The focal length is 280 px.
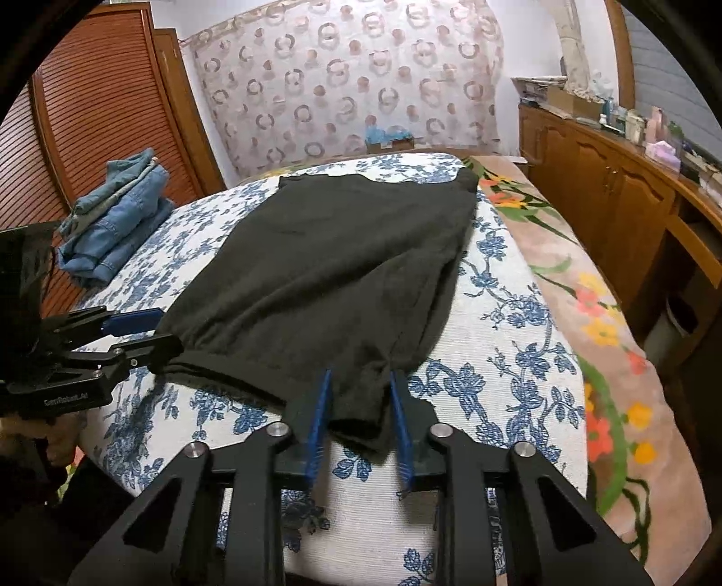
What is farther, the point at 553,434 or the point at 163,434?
the point at 163,434

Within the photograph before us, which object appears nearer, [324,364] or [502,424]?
[502,424]

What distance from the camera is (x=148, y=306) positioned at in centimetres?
25.9

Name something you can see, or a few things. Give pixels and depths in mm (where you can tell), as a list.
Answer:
- black pants (334, 271): 206 mm
- folded jeans (113, 212)

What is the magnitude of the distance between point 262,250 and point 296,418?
0.659 feet

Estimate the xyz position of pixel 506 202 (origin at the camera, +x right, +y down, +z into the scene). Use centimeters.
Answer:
(49.5, -35.6, 79.5)

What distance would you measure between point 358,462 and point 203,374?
0.388ft

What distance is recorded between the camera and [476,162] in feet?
3.648

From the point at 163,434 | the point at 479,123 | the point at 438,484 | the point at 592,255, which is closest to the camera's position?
the point at 438,484

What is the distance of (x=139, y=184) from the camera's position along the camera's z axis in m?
0.383

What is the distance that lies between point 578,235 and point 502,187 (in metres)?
0.715

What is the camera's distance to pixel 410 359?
14.7cm

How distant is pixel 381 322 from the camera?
0.169 metres

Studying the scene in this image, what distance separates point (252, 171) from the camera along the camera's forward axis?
2.121 m

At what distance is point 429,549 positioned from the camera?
8.0 centimetres

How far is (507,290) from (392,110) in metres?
2.059

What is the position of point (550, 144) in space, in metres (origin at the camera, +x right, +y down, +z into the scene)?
(1.188, -1.017, 1.199)

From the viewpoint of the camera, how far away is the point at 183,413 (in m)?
0.153
